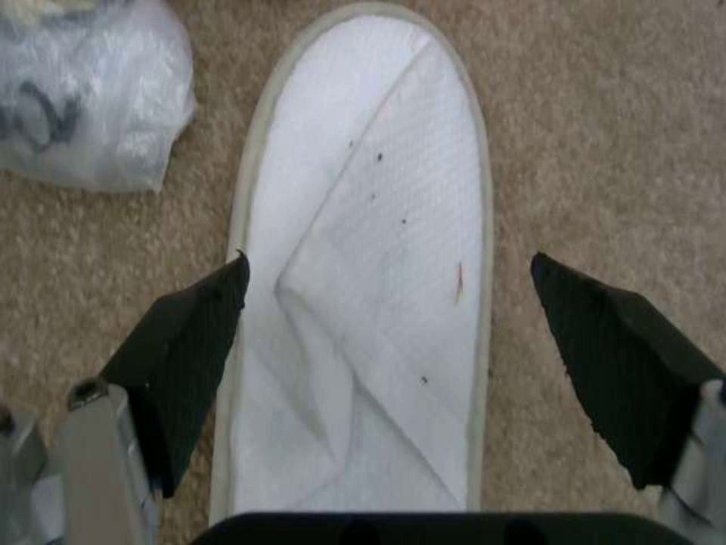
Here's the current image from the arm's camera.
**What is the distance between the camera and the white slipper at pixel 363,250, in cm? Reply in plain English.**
Its depth is about 15.5 centimetres.

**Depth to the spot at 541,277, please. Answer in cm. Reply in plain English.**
Its depth is about 11.8 centimetres.

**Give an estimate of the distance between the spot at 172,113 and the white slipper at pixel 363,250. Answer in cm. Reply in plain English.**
My estimate is 8.2 centimetres.

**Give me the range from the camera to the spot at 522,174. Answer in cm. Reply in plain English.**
Close to 19.0 centimetres.

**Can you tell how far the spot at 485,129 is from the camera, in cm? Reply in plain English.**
Its depth is about 19.3 centimetres.

